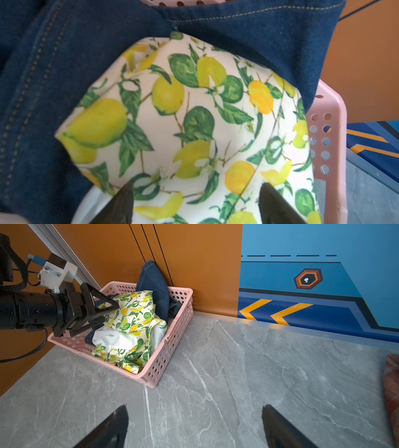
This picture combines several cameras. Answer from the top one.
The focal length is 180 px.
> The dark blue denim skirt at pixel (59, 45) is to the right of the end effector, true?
Nope.
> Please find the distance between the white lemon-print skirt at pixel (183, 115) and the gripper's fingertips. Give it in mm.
40 millimeters.
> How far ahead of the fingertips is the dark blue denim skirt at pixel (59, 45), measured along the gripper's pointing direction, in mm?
39 millimeters.
